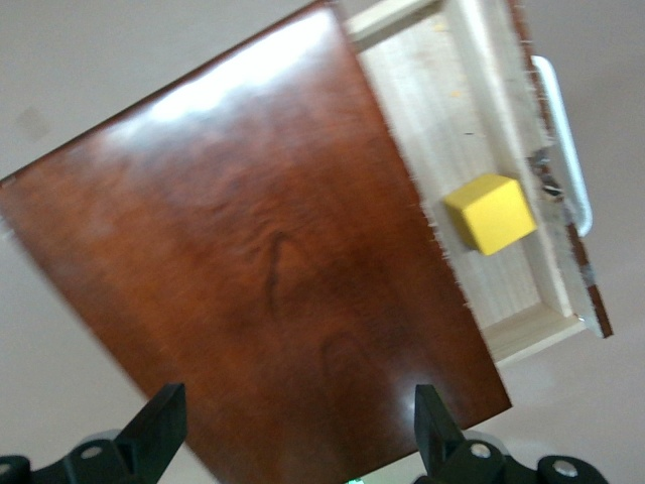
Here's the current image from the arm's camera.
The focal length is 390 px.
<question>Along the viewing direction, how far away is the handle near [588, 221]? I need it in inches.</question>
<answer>The depth is 13.8 inches.</answer>
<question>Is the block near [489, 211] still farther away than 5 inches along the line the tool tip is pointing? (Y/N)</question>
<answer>Y</answer>
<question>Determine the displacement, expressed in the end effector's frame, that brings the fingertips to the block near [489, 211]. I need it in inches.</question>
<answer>Using the gripper's own axes, the move from the fingertips to the block near [489, 211] is 5.6 inches to the right, 3.0 inches up and 6.3 inches forward.</answer>
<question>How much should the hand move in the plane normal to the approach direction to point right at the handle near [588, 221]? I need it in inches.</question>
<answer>The gripper should go 9.7 inches to the right and 2.7 inches up.</answer>
